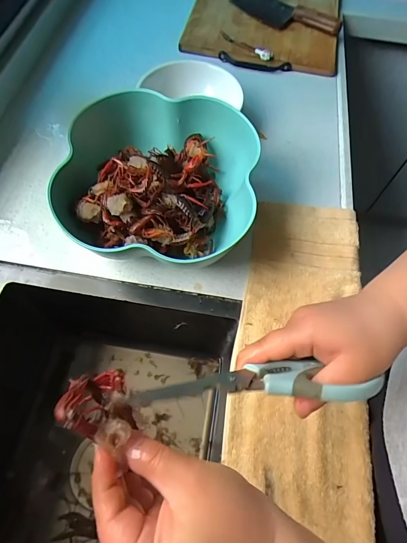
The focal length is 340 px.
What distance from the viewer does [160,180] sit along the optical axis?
0.421 meters

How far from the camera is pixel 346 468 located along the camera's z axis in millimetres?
353

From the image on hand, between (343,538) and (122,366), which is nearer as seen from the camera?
(343,538)

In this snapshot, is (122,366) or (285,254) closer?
(285,254)

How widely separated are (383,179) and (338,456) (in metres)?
1.128

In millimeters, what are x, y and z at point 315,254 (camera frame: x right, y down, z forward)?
(155, -23, 470)

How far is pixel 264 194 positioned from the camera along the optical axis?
1.748 ft

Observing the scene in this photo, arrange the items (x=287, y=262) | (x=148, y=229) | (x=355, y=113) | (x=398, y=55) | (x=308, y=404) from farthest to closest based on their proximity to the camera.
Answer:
(x=355, y=113), (x=398, y=55), (x=287, y=262), (x=148, y=229), (x=308, y=404)

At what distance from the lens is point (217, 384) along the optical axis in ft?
0.735

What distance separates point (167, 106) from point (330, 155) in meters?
0.282

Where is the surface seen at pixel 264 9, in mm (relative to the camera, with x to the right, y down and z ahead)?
(135, -577, 751)

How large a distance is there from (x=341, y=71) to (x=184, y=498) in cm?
74.8

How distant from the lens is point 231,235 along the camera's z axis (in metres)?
0.440

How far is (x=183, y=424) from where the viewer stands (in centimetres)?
54.6

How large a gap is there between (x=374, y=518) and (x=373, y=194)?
118.6 cm

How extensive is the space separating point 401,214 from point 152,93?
4.046ft

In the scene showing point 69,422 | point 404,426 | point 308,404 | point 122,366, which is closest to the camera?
point 69,422

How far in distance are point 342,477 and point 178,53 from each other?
28.00 inches

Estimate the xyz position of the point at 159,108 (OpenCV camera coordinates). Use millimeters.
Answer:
(-59, -219, 459)

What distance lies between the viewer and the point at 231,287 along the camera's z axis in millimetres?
445

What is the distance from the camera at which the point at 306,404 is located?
0.232 m

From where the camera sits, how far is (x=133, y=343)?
57.9cm

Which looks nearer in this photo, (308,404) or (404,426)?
(308,404)
